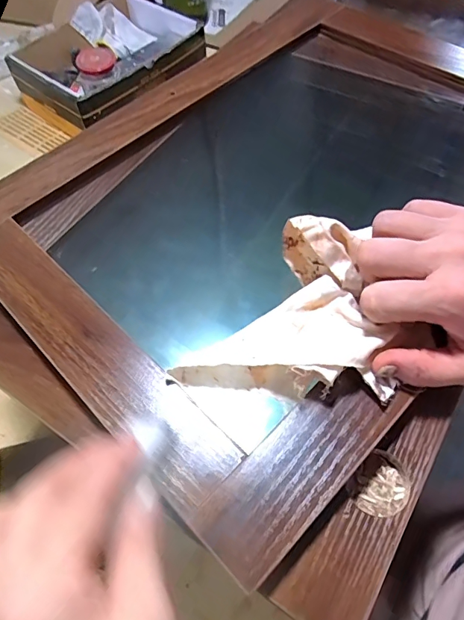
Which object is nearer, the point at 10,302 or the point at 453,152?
the point at 10,302

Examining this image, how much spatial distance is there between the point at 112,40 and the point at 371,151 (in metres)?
0.669

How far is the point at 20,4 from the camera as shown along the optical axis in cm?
98.9

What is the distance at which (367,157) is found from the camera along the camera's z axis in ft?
1.621

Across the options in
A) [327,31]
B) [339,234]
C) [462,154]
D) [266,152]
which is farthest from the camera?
[266,152]

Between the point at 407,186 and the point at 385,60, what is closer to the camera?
the point at 385,60

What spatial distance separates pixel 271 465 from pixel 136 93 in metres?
0.756

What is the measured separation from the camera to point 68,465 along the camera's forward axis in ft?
0.682

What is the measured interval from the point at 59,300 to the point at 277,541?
0.661 feet

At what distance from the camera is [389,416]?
0.241 metres

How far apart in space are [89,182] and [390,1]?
1071 millimetres

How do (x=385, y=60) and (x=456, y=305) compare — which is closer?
(x=456, y=305)

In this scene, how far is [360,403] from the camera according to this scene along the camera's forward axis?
9.64 inches

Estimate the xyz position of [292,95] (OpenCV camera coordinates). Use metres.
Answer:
(0.070, -0.245, 0.496)

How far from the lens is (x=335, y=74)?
18.03 inches

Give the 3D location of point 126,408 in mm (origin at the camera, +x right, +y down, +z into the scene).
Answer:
(-61, 57, 250)

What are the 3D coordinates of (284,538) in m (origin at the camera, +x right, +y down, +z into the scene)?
(0.026, 0.113, 0.215)

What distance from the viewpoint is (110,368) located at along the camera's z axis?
264 mm

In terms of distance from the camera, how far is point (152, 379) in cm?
25.7

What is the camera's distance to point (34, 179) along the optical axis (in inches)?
14.23

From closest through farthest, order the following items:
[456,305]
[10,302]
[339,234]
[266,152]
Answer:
1. [456,305]
2. [339,234]
3. [10,302]
4. [266,152]

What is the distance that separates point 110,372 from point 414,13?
47.66 inches

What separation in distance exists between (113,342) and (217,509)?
0.118 metres
